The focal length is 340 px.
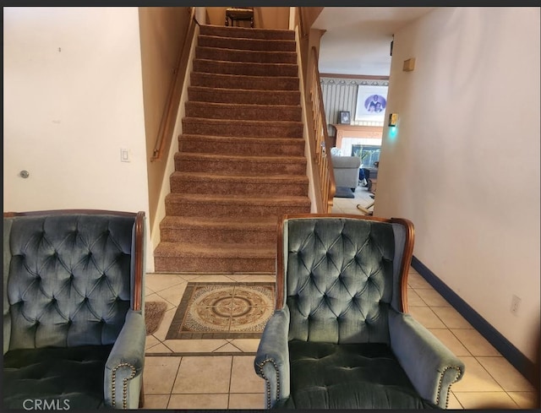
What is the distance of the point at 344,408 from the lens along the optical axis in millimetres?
1191

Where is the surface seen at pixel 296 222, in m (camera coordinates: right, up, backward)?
(0.12, -0.07, -1.56)

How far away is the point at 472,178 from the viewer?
2.25 metres

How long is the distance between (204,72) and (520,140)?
382 cm

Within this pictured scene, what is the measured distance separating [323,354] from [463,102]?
6.69ft

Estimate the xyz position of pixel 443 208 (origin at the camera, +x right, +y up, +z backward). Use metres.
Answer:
(1.37, -0.01, -2.73)

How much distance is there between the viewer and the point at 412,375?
128cm

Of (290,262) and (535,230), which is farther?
(290,262)

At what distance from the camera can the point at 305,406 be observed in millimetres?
1188

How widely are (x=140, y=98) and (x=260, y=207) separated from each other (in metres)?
1.44

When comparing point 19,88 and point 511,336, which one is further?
point 19,88

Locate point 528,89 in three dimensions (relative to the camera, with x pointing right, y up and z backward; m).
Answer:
(1.02, 0.46, -1.37)

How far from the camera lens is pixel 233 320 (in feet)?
7.65

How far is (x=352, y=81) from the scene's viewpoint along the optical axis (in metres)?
8.98

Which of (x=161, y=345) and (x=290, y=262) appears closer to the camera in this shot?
(x=290, y=262)

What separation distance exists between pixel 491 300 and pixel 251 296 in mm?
1602

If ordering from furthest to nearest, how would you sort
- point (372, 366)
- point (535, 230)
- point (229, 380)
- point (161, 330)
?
point (161, 330) → point (229, 380) → point (372, 366) → point (535, 230)

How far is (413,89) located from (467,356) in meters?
2.43

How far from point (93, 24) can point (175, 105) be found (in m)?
1.20

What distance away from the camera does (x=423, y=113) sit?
314 cm

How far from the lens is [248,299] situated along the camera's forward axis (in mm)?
2607

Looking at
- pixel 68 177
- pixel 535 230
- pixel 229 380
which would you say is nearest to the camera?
pixel 535 230

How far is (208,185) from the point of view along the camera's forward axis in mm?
3475
